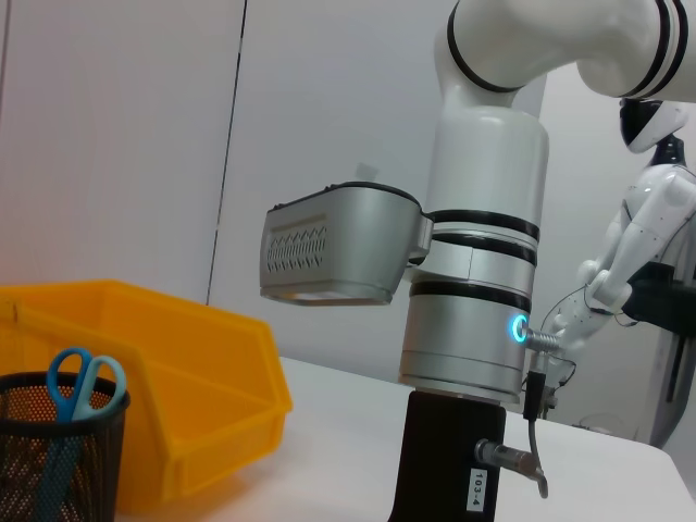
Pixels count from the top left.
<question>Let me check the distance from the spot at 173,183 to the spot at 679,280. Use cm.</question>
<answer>It's about 170.2 centimeters.</answer>
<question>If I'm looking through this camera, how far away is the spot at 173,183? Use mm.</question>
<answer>Somewhere near 765 millimeters.</answer>
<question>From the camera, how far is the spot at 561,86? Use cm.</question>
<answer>About 235.5 centimeters from the camera.</answer>
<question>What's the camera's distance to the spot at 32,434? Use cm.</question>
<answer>Looks like 32.3 centimeters.</answer>
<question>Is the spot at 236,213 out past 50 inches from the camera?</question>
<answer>no</answer>
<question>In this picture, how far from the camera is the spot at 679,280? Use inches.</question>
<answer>Its depth is about 77.7 inches.</answer>
